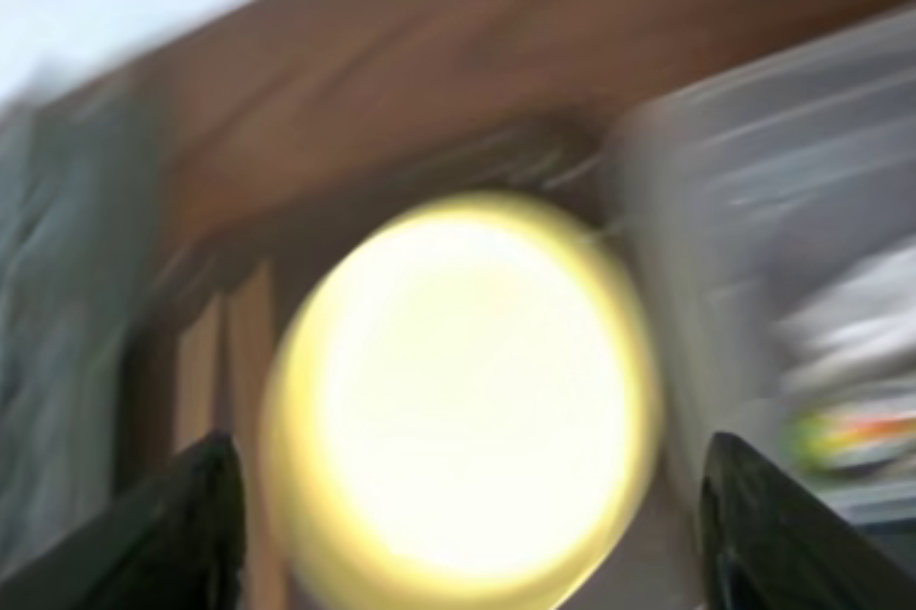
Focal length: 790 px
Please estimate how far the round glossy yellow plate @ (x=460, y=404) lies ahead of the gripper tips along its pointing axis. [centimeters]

22.5 cm

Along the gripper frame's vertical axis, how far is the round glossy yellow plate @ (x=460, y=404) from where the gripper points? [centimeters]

16.3 cm down

